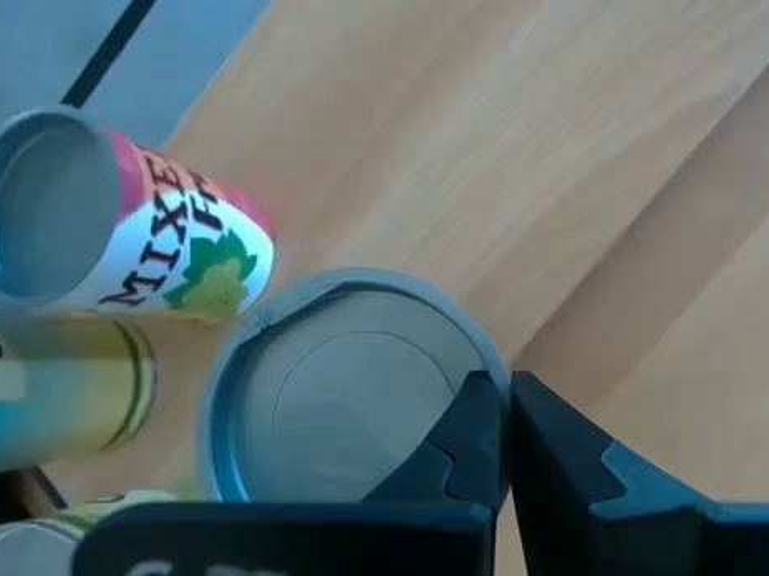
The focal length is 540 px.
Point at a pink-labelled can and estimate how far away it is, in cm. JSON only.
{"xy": [108, 234], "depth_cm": 16.4}
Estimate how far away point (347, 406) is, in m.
0.11
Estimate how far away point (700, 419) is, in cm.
23.1
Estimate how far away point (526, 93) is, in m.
0.22
